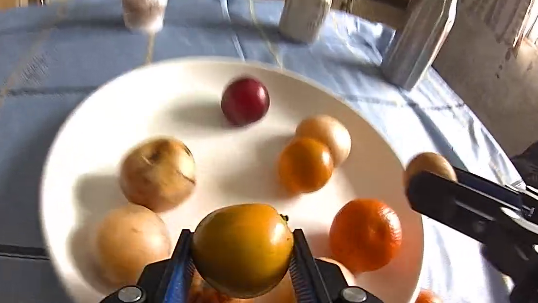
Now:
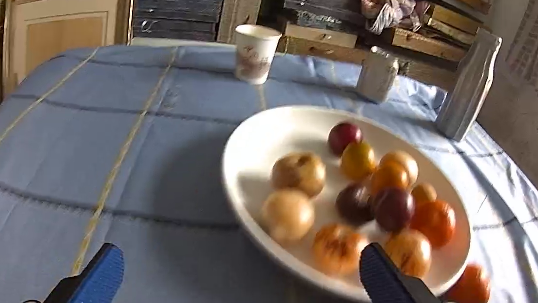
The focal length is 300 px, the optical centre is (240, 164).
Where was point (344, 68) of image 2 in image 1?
[265, 4]
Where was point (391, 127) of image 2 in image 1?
[318, 76]
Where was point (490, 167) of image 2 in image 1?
[449, 123]
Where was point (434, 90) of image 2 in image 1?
[379, 28]
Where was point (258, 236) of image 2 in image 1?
[75, 288]
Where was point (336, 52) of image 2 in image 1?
out of view
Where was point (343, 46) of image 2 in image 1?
out of view
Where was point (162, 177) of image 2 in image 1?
[4, 184]
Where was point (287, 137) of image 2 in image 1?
[162, 105]
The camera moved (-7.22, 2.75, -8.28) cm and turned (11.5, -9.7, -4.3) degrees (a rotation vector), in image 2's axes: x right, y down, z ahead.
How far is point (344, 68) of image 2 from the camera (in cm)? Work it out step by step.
Same point in image 1: (265, 4)
Lens distortion: too large to triangulate
Estimated depth ≈ 57.9 cm
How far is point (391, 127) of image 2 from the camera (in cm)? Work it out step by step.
Same point in image 1: (318, 76)
Lens distortion: too large to triangulate
Estimated depth ≈ 43.5 cm
